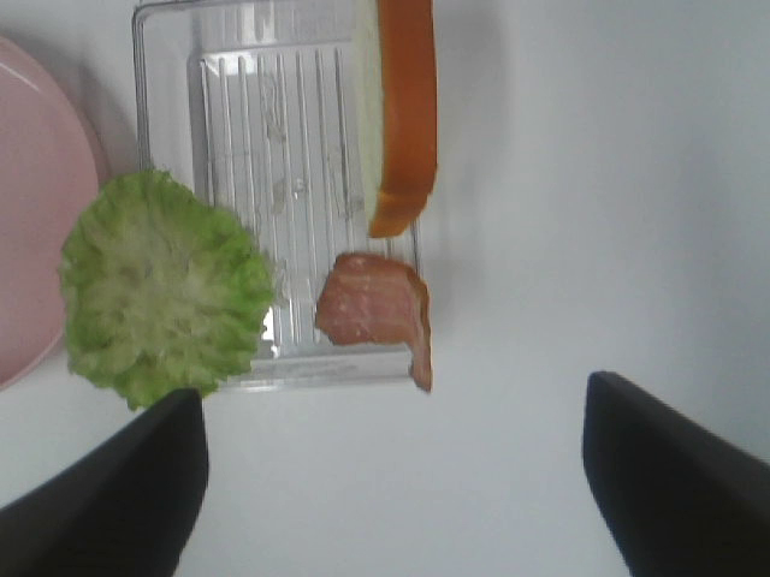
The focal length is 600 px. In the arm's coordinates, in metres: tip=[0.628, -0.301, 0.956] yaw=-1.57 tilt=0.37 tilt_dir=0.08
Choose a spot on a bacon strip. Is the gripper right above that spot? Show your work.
Bacon strip: pixel (373, 301)
Going straight down, the gripper lands at: (386, 331)
Offset right in the picture ≈ -0.007 m
Offset up in the picture ≈ 0.016 m
Picture right, in the arm's axes = (cos(yaw), sin(yaw)) = (cos(-1.57), sin(-1.57)) = (0.001, -1.000)
Picture up, in the arm's axes = (-sin(yaw), cos(yaw)) = (1.000, 0.001)
Move = offset right × picture right + offset up × picture up = -0.007 × (0.001, -1.000) + 0.016 × (1.000, 0.001) = (0.016, 0.007) m
Target = tip + move = (0.628, -0.301) + (0.016, 0.007) = (0.644, -0.294) m
Length of the move = √(0.016² + 0.007²) = 0.017 m
Lined up (within 0.02 m)? 0.017 < 0.02, so yes
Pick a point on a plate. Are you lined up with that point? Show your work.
Plate: pixel (52, 168)
Going straight down, the gripper lands at: (386, 331)
Offset right in the picture ≈ -0.177 m
Offset up in the picture ≈ 0.084 m
Picture right, in the arm's axes = (cos(yaw), sin(yaw)) = (cos(-1.57), sin(-1.57)) = (0.001, -1.000)
Picture up, in the arm's axes = (-sin(yaw), cos(yaw)) = (1.000, 0.001)
Move = offset right × picture right + offset up × picture up = -0.177 × (0.001, -1.000) + 0.084 × (1.000, 0.001) = (0.084, 0.177) m
Target = tip + move = (0.628, -0.301) + (0.084, 0.177) = (0.712, -0.124) m
Length of the move = √(0.084² + 0.177²) = 0.196 m
Lined up (within 0.02 m)? 0.196 ≥ 0.02, so no
